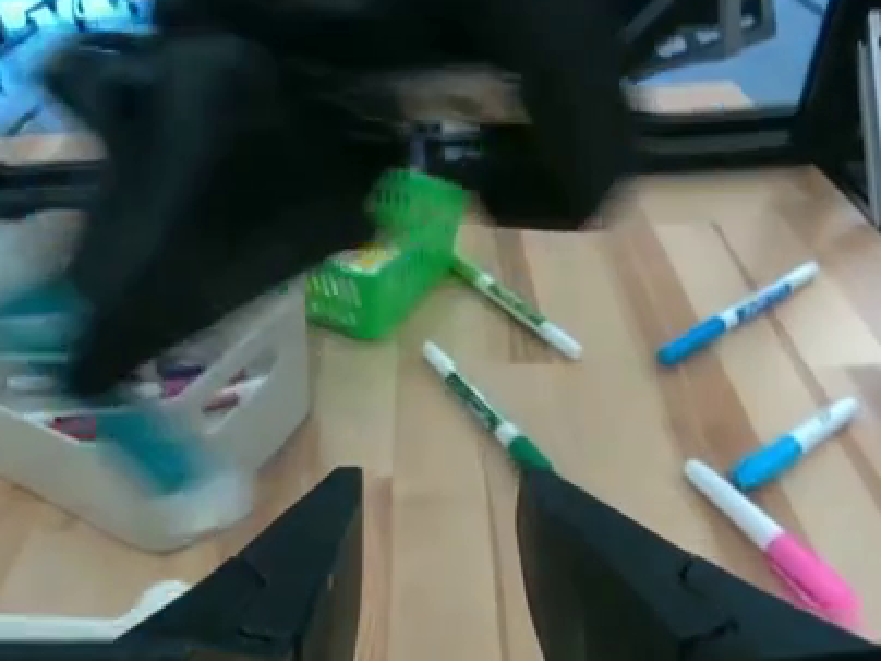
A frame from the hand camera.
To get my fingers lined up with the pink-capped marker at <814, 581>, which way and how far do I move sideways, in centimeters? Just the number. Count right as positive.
+15.7
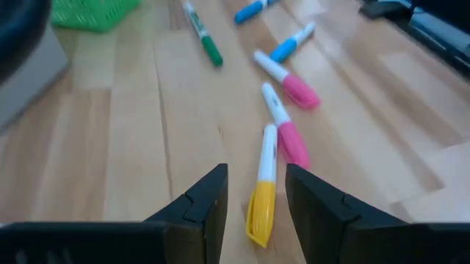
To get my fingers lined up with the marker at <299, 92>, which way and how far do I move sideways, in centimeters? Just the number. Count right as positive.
+4.3
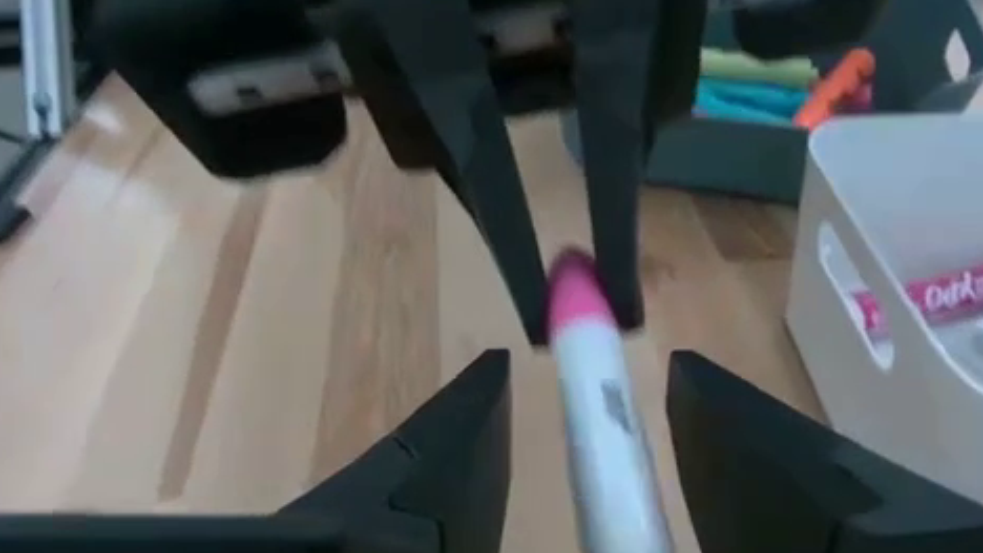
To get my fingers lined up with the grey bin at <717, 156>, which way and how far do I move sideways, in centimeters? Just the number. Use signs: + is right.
+8.0
